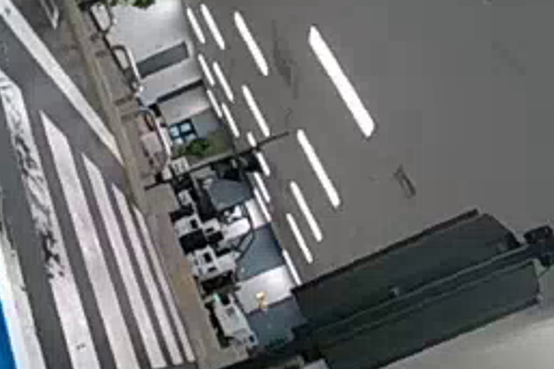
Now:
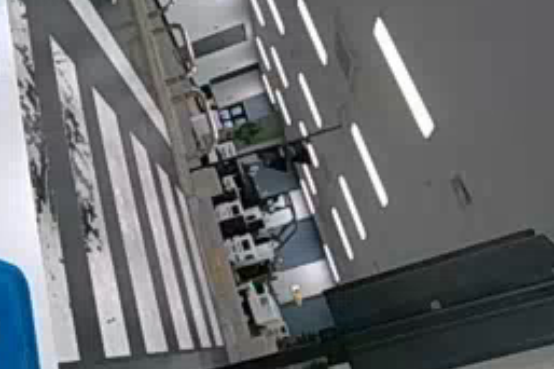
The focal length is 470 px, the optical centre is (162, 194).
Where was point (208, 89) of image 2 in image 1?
[155, 107]
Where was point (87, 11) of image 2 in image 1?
[28, 37]
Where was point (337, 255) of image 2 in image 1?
[296, 260]
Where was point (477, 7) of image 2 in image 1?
[401, 10]
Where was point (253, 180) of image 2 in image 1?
[208, 193]
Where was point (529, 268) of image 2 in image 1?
[478, 246]
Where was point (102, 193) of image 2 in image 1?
[59, 216]
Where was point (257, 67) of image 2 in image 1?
[201, 84]
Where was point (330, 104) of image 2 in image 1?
[276, 113]
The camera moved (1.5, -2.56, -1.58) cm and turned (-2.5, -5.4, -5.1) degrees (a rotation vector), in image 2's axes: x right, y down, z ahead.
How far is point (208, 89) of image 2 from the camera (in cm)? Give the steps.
In image 1: (155, 107)
Lens distortion: small
Without the rotation = (155, 107) rotated by (2.5, 5.4, 5.1) degrees = (208, 87)
Parallax in y = 87 - 89 = -2 px, too small to triangulate
Depth ~ 830.4 cm
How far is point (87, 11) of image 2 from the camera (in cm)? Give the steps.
In image 1: (28, 37)
Lens distortion: small
Without the rotation = (28, 37) rotated by (2.5, 5.4, 5.1) degrees = (88, 8)
Parallax in y = 8 - 11 = -3 px, too small to triangulate
Depth ~ 476.1 cm
